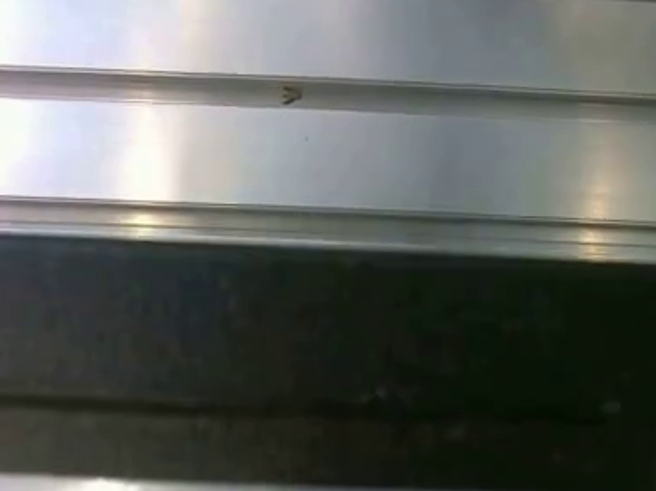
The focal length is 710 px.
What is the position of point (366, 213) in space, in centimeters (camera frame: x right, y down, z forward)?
(1.2, -1.0, 21.9)

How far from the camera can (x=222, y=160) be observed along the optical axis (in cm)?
22.1

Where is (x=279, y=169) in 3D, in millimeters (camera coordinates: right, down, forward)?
(-15, -23, 221)

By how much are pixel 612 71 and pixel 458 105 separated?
49 mm

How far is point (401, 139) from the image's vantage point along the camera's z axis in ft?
0.73

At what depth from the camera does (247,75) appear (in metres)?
0.22

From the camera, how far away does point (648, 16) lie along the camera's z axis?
22.3cm

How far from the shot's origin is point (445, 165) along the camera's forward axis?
0.723 feet

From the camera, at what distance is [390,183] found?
22.0 cm

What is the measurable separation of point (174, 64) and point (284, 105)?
3.5cm

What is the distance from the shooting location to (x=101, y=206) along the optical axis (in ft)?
0.72

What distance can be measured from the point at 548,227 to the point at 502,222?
1.4 centimetres

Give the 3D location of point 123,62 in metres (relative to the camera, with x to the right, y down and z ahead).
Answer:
(-0.062, -0.055, 0.221)

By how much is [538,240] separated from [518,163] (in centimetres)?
2.5

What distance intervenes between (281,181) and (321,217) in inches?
0.66

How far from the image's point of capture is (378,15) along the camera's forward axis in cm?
22.3

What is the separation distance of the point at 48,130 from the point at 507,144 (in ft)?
0.47

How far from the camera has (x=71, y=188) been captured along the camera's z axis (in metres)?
0.22
